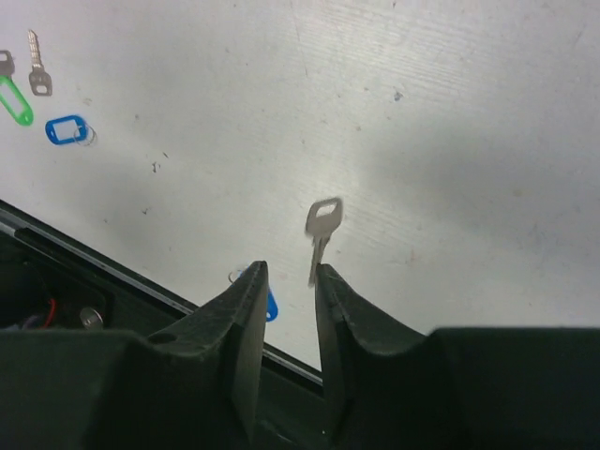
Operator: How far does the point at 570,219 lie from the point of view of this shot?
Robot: 21.7 centimetres.
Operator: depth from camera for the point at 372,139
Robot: 24.2 centimetres.
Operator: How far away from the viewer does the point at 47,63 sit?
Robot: 31.5 centimetres.
